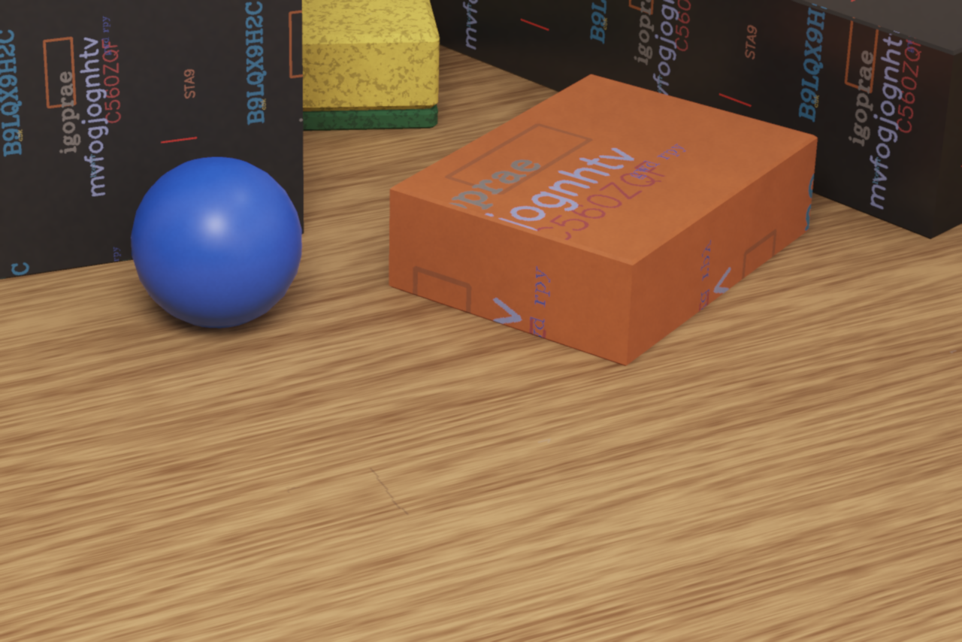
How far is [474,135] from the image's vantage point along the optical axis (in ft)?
2.458

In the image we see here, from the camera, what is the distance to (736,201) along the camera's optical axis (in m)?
0.651

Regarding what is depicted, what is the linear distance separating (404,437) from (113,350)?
0.273ft

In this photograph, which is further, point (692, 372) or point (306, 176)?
point (306, 176)

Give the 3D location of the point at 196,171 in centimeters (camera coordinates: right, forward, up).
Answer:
(-7.0, 62.0, 3.7)

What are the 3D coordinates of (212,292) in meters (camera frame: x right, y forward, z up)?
(-0.066, 0.615, 0.007)

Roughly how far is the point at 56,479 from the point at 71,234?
10.7 centimetres

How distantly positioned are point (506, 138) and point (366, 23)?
0.091m

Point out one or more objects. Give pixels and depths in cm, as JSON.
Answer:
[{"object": "box", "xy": [601, 216], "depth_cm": 63.3}]

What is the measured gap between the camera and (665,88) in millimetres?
747

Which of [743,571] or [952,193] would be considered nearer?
[743,571]

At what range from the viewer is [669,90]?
74.6 cm

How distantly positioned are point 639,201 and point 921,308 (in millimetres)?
81

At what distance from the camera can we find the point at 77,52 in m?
0.637

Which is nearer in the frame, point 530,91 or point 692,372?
point 692,372

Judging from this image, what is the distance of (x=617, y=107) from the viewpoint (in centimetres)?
69.6

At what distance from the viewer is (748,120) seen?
69.0cm

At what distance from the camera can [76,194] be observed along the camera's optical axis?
0.654m
